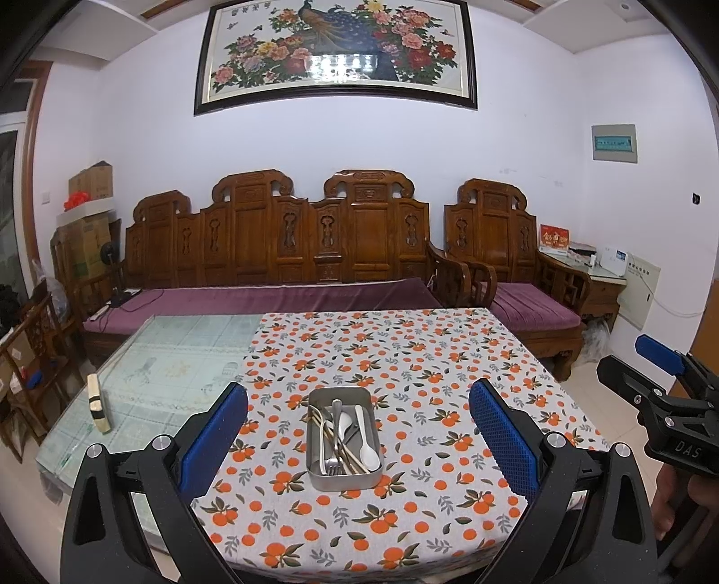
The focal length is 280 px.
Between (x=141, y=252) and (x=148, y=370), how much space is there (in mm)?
1360

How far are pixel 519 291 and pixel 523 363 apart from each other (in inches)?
36.30

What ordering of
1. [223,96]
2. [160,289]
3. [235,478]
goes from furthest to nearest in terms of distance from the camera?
[160,289] → [223,96] → [235,478]

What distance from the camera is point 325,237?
1541 millimetres

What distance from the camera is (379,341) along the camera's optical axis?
803 millimetres

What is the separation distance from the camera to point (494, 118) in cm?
133.9

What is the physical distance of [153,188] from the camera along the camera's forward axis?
1.398m

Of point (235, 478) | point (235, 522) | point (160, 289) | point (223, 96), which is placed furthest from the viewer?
point (160, 289)

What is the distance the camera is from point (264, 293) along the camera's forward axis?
55.64 inches

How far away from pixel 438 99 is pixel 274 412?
1.799 meters

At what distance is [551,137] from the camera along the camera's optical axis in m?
1.355

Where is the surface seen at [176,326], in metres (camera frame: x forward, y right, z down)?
(0.854, -0.670, 0.077)

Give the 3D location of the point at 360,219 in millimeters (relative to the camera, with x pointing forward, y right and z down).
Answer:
(1533, 7, -495)

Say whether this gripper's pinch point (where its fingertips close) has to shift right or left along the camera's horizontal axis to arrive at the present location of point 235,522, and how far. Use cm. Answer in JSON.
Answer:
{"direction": "left", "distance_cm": 19.2}

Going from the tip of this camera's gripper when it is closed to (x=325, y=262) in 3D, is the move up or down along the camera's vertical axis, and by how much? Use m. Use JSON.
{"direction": "up", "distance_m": 0.281}

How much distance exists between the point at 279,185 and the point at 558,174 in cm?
194.2

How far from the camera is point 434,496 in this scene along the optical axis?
0.359 metres

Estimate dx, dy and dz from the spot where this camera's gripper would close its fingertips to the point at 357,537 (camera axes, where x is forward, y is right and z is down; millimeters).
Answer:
(168, -1, 302)

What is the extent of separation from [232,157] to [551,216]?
2.176 meters

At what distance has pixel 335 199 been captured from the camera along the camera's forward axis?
1506 mm

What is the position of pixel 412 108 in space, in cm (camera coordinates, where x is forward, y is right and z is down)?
(133.2, 32.1, -119.1)

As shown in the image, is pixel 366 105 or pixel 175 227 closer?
pixel 366 105

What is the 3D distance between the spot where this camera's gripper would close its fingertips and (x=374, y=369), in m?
0.566

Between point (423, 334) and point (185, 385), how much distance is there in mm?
705

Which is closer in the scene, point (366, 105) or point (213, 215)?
point (366, 105)

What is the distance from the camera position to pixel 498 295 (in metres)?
1.356
